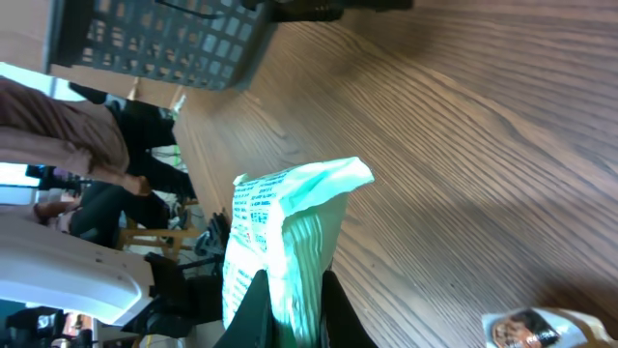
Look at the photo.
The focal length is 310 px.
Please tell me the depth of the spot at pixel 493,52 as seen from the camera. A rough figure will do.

About 26 centimetres.

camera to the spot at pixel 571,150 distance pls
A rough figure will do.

21 centimetres, roughly.

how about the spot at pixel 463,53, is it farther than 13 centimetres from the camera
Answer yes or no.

yes

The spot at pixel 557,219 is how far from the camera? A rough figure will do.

It's about 21 centimetres away.

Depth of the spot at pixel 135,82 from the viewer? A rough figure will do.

Maybe 77 centimetres.

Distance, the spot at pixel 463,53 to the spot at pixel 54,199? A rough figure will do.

About 284 centimetres, straight-line.

